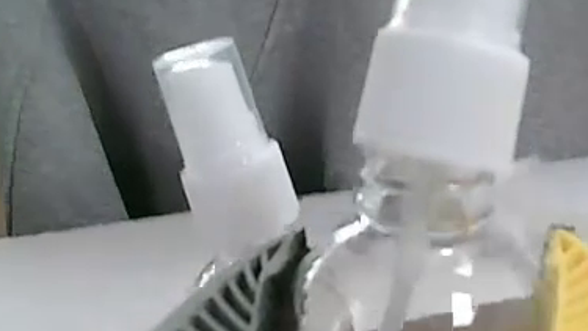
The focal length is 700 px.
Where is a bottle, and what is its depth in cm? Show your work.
Pixel: (237, 181)
Opposite edges: (183, 167), (279, 148)
Span in the image = √((279 - 183)² + (167 - 148)²) = 98 px
True span ≈ 2.2 cm
Distance from the camera = focal length × true span / span in the image = 700 × 2.2 / 98 = 15.7 cm
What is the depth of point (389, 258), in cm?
10.6
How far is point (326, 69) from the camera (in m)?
0.36
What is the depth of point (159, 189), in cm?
41.1
